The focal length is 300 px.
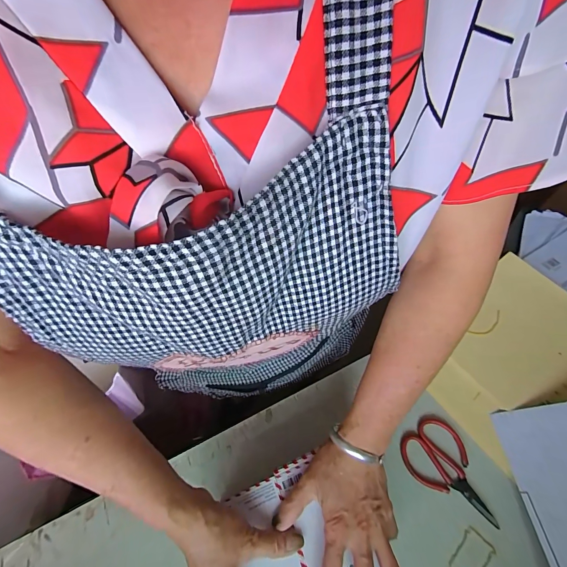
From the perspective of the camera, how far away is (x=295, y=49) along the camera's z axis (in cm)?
10.5

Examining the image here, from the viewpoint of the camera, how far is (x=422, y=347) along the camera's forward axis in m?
0.263

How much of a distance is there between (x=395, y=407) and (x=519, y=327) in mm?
306

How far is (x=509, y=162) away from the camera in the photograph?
0.165m

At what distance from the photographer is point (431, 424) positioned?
423 mm

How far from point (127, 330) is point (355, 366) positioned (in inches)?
14.95

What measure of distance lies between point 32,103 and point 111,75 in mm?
28

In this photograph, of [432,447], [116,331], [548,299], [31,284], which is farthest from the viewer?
[548,299]

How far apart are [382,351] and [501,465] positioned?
0.882 feet

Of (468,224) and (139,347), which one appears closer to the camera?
(139,347)

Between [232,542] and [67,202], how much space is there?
303 millimetres

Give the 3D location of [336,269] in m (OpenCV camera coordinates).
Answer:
(0.027, -0.008, 0.153)

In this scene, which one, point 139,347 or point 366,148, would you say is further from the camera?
point 139,347

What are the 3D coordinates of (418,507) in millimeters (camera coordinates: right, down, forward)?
(168, 278, 385)

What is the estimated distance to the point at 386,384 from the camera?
282mm

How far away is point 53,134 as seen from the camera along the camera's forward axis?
105 mm

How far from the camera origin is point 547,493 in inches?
14.12

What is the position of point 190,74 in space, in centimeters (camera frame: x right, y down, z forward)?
(-3.5, -8.0, 11.2)

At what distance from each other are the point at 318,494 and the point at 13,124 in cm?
35.9

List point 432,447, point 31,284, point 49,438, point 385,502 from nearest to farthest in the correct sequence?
point 31,284
point 49,438
point 385,502
point 432,447

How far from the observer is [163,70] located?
11.1 centimetres

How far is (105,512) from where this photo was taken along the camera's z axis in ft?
1.325

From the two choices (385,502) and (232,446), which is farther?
(232,446)
